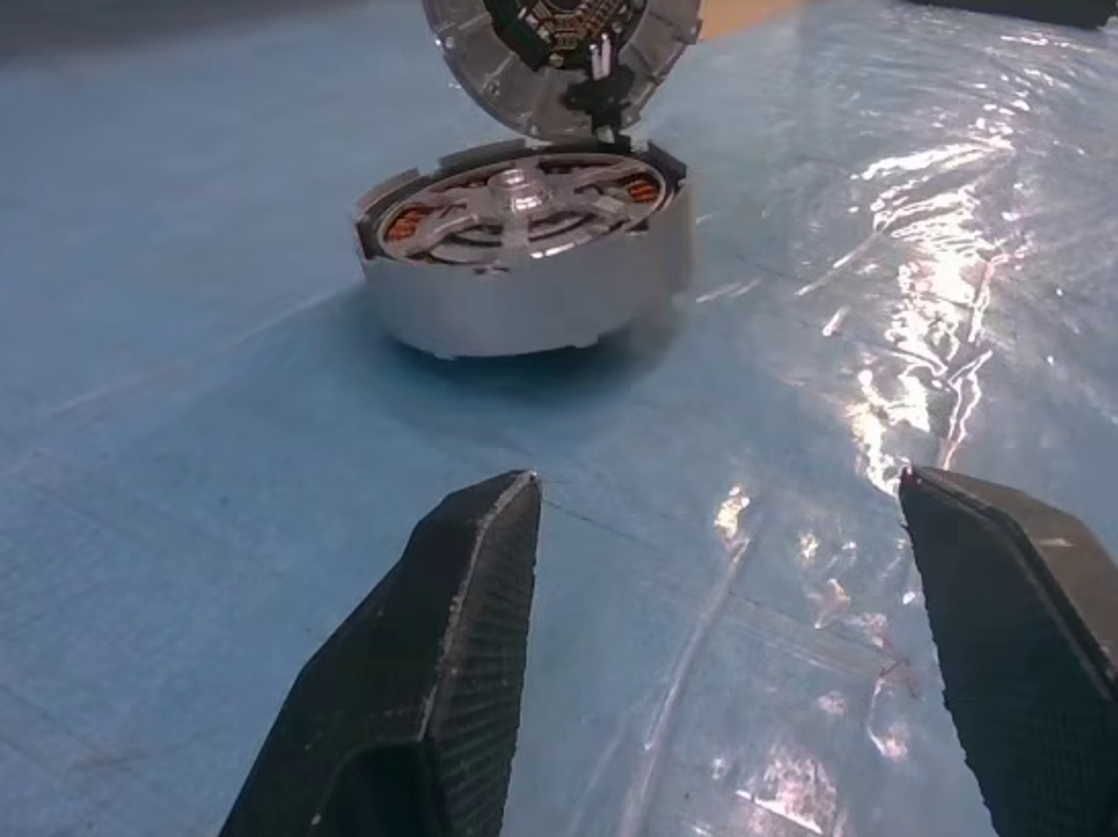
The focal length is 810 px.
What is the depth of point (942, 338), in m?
0.246
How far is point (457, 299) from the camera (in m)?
0.183
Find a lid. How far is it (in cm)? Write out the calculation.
Location: (519, 5)
Opposite edges: (433, 32), (697, 32)
Apparent size = 697 - 433 = 264 px
Real size ≈ 7.2 cm
Depth = focal length × real size / apparent size = 810 × 7.2 / 264 = 22.1 cm
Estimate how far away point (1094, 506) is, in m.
0.186
